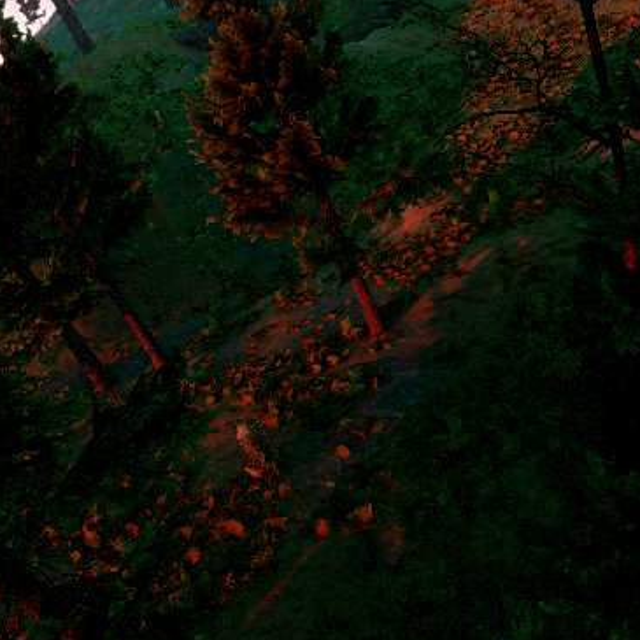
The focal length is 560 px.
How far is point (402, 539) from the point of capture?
5006 mm

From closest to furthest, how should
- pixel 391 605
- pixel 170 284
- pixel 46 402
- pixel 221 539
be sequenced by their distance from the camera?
pixel 46 402, pixel 391 605, pixel 221 539, pixel 170 284

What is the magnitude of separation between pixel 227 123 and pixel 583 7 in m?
4.68

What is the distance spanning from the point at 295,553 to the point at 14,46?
9.38m

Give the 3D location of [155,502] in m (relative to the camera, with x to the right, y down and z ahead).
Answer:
(-2.27, 2.54, 7.31)

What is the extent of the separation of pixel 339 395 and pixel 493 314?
2.51 metres

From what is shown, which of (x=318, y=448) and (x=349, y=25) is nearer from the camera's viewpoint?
(x=318, y=448)

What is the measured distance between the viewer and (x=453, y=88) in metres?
19.0

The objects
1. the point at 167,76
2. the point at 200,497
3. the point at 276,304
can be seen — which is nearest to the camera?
the point at 200,497

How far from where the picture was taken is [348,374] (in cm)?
864

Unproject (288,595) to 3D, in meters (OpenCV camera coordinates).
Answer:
(-0.29, 2.59, 4.90)

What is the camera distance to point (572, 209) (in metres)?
2.56

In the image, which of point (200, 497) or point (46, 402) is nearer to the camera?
point (46, 402)

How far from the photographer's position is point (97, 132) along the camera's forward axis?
9.79 m

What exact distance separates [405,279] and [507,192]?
12.6 ft

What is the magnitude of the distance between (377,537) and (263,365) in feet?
18.7

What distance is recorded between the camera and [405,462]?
5918mm

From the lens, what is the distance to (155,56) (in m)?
32.0

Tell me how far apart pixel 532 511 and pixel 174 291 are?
14889 millimetres

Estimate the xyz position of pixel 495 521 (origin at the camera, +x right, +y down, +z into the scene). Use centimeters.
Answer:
(156, 182, 485)

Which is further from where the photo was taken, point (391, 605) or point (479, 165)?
point (479, 165)

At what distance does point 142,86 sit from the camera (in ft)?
98.5

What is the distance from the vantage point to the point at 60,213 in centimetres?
1054
